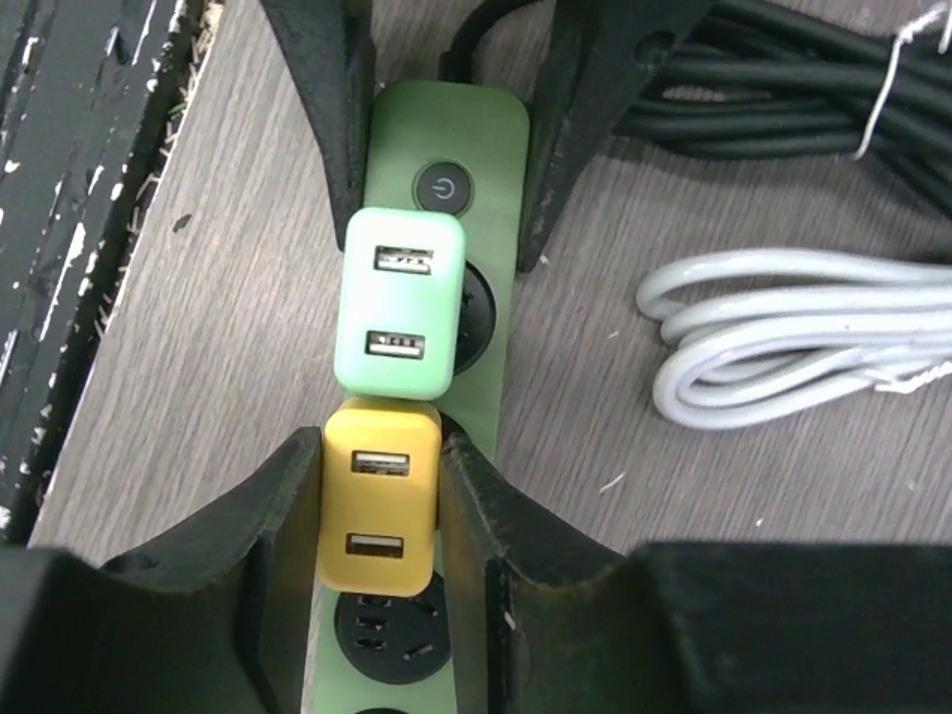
Sliding the light-green USB plug near (404,243) over to the yellow USB plug near (382,433) would move it in the image in this vertical direction: down.
Considering only the image's vertical axis, the way the black power button lies from the yellow USB plug near (382,433) is up.
